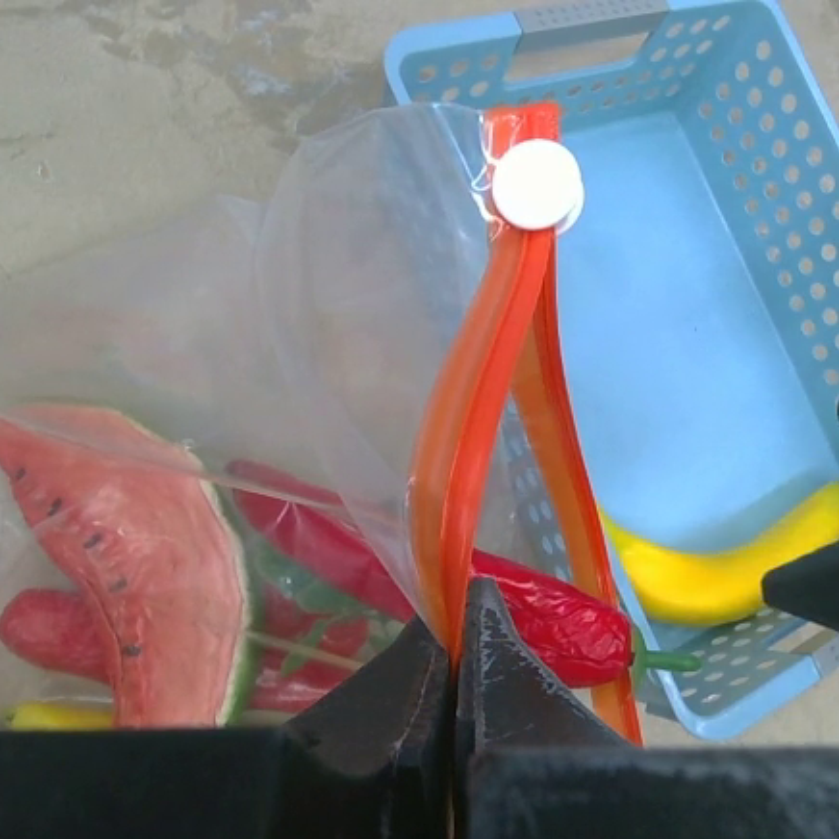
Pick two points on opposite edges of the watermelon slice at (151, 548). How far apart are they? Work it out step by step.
Real size ≈ 5.4 cm
Edges: (75, 584), (224, 515)
Apparent size = √((224 - 75)² + (584 - 515)²) = 164 px
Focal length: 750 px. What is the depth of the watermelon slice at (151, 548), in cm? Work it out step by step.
Distance = focal length · real size / apparent size = 750 · 5.4 / 164 = 24.7 cm
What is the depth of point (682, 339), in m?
0.401
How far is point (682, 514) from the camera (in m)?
0.379
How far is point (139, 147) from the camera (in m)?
0.326
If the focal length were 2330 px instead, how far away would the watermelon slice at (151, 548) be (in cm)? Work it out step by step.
Distance = focal length · real size / apparent size = 2330 · 5.4 / 164 = 76.7 cm
